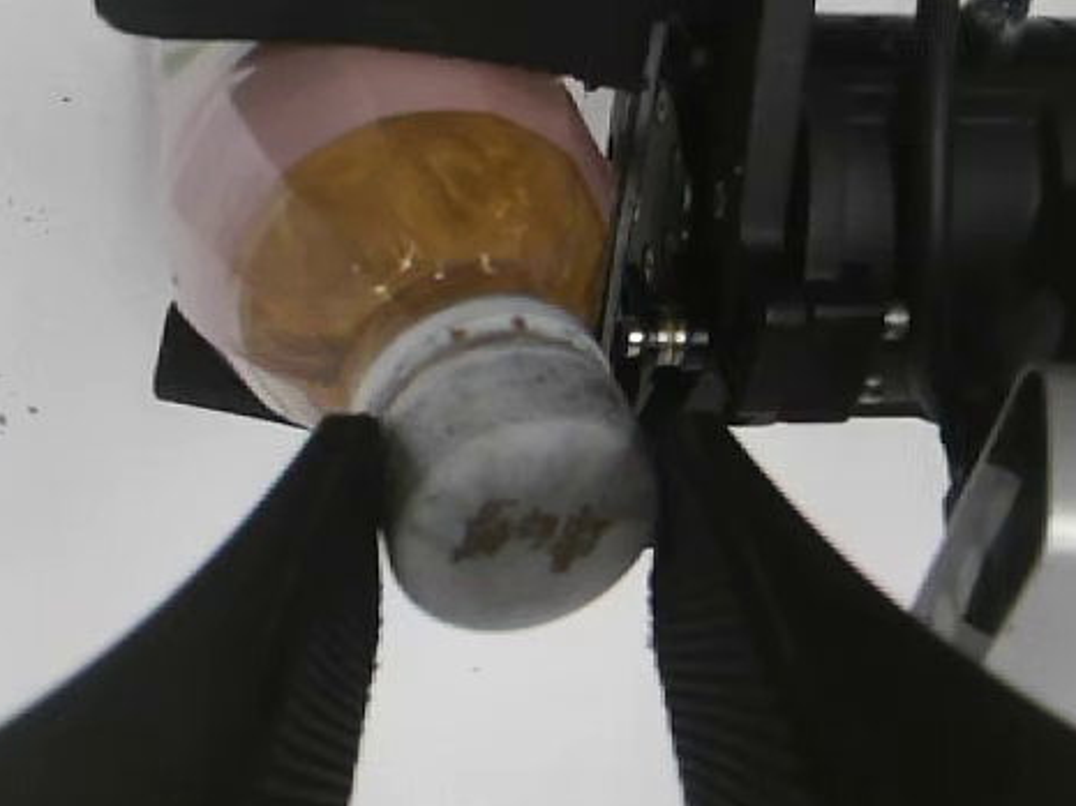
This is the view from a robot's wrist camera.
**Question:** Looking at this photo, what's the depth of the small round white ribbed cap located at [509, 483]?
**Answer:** 0.11 meters

